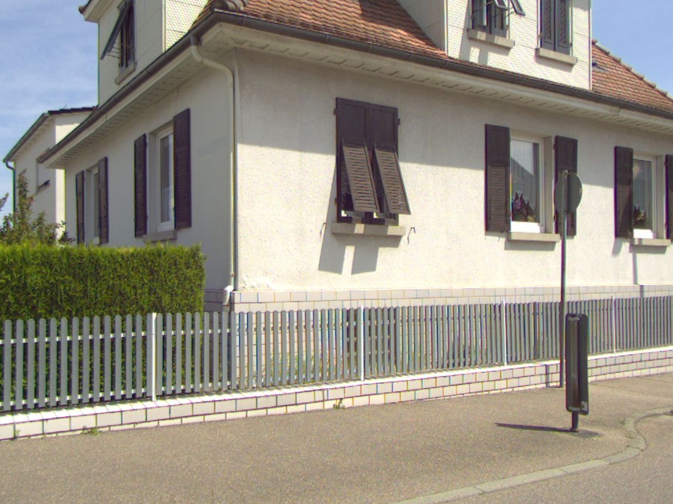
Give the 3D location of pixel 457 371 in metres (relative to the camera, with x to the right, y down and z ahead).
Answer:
(1.58, 1.53, 8.49)

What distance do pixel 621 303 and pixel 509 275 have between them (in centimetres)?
190

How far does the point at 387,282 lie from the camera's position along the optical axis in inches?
362

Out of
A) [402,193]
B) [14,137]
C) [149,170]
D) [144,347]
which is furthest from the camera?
[14,137]

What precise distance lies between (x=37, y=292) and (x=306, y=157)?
3985 mm

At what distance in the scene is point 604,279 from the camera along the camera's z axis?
1262 centimetres

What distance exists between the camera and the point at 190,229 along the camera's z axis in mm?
8532

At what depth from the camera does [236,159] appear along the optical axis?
7654mm

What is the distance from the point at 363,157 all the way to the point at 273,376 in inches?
138

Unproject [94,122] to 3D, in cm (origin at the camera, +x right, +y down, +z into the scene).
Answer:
(-449, -234, 1101)

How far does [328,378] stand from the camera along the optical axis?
24.2 ft

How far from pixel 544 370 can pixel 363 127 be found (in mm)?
4341

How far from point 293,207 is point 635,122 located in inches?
327

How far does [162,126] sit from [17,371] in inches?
208

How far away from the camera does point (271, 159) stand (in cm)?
800

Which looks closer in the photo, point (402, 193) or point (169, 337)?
point (169, 337)

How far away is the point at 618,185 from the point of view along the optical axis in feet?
42.7

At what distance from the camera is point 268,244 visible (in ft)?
26.1

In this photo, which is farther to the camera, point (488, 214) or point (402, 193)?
point (488, 214)

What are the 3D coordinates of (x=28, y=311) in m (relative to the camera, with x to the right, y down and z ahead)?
(-3.00, 0.56, 5.64)

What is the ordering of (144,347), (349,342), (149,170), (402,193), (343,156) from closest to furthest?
(144,347), (349,342), (343,156), (402,193), (149,170)

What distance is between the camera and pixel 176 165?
8.90m

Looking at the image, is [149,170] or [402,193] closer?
[402,193]
